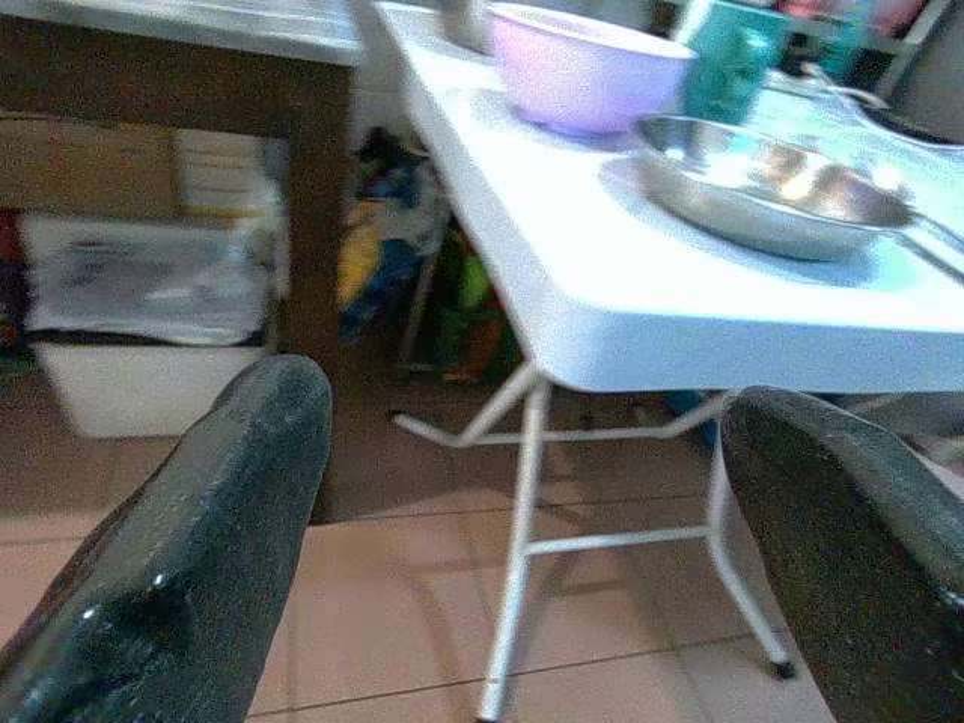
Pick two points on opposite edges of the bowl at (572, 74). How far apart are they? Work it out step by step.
Actual size ≈ 13.0 cm
Endpoints: (493, 54), (676, 100)
Size in pixels = sqrt((676 - 493)^2 + (100 - 54)^2) = 189 px
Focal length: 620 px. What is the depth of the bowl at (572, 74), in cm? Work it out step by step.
Depth = focal length * actual size / size in pixels = 620 * 13.0 / 189 = 42.6 cm
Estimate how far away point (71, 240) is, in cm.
102.1
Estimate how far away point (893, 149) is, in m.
0.670
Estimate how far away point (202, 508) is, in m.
0.061
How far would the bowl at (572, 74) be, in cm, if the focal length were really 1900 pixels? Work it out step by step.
Depth = focal length * actual size / size in pixels = 1900 * 13.0 / 189 = 130.7 cm
